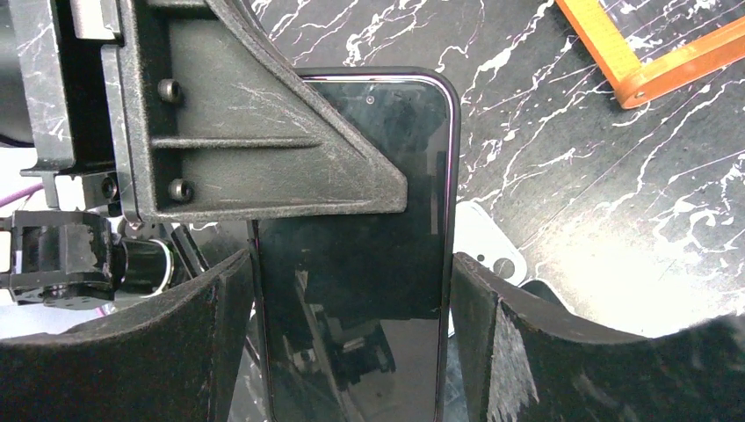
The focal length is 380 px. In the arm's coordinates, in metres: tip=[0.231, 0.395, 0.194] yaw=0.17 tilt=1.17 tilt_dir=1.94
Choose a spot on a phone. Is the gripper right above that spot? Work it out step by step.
Phone: at (395, 158)
Going straight down, the gripper lands at: (353, 259)
Gap right in the image ≈ 0.026 m
Gap up in the image ≈ 0.030 m
Image right, in the arm's axes = (cos(yaw), sin(yaw)) = (cos(0.17), sin(0.17)) = (0.986, 0.169)
Image up, in the arm's axes = (-sin(yaw), cos(yaw)) = (-0.169, 0.986)
Move = gap right · image right + gap up · image up = 0.026 · (0.986, 0.169) + 0.030 · (-0.169, 0.986) = (0.021, 0.034) m
Target = tip + move = (0.231, 0.395) + (0.021, 0.034) = (0.252, 0.429) m
Length of the move = √(0.021² + 0.034²) = 0.040 m
Lined up (within 0.02 m)? 0.040 ≥ 0.02, so no
